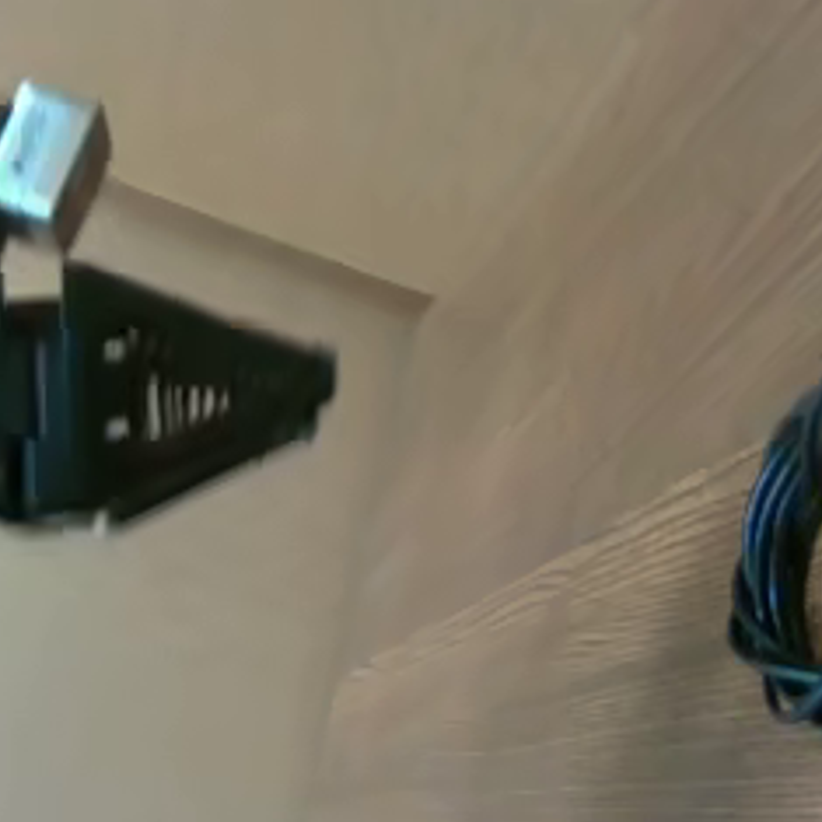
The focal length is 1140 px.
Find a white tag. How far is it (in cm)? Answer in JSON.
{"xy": [36, 141], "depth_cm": 33.5}
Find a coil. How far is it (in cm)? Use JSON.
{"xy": [760, 592], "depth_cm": 36.4}
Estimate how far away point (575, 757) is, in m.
0.498
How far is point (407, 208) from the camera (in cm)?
101.2
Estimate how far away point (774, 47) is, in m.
0.518
